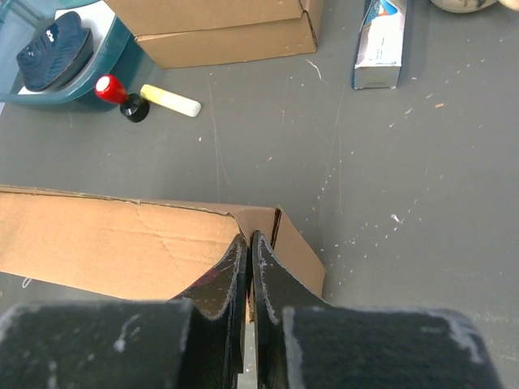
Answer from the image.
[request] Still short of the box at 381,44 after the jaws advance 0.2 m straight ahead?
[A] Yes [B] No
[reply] A
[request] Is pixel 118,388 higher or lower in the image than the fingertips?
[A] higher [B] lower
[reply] B
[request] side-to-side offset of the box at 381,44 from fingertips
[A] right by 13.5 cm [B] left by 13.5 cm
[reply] A
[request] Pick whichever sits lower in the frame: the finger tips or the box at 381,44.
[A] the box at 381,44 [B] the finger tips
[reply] B
